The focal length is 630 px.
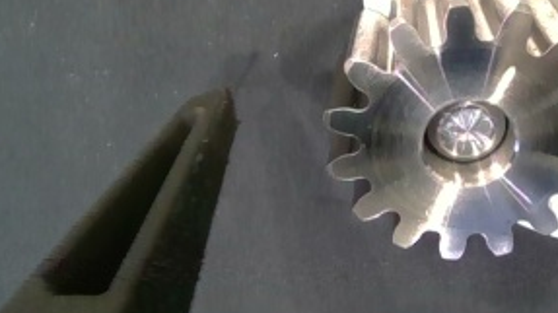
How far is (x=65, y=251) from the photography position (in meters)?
0.09

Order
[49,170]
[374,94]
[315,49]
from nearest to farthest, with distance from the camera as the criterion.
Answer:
[374,94]
[315,49]
[49,170]

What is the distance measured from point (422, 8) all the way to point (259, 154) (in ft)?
0.20

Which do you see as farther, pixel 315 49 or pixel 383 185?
pixel 315 49

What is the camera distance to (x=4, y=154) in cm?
17.2

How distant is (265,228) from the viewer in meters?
0.17

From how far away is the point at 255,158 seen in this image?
0.530 ft

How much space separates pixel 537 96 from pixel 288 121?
0.07 meters

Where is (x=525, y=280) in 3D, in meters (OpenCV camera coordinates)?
(0.068, 0.035, 0.167)

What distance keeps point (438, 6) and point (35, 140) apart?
0.11 meters

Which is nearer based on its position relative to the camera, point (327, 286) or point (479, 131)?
point (479, 131)

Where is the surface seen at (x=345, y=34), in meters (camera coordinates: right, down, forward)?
(0.015, -0.028, 0.143)

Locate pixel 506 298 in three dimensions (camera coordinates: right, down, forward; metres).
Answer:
(0.064, 0.040, 0.171)

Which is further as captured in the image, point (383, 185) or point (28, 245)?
point (28, 245)

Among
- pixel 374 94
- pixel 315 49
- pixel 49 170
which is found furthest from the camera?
pixel 49 170

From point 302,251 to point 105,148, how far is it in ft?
0.18

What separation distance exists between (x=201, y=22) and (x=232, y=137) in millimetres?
34

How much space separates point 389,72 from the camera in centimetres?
10.4

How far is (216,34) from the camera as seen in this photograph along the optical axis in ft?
0.48

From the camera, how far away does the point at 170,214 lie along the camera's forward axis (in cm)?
9.6

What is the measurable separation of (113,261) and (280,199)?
7.9 cm

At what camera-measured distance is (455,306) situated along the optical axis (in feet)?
0.57

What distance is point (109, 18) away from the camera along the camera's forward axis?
0.15 metres
